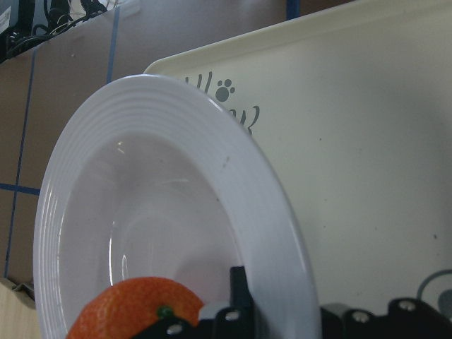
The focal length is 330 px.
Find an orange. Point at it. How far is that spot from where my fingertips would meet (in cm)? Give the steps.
Where the fingertips would meet: pixel (251, 287), depth ≈ 16.0 cm
Orange: pixel (131, 305), depth ≈ 15.6 cm
Forward = object depth − fingertip depth = 15.6 − 16.0 = -0.4 cm
Right of the fingertips ≈ -5.8 cm
Down from the fingertips ≈ 0.7 cm
Straight-line distance = √(forward² + right² + down²) = √((-0.4)² + (-5.8)² + 0.7²) = 5.9 cm
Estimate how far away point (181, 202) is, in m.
0.193
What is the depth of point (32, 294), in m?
0.448
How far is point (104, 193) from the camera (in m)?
0.225
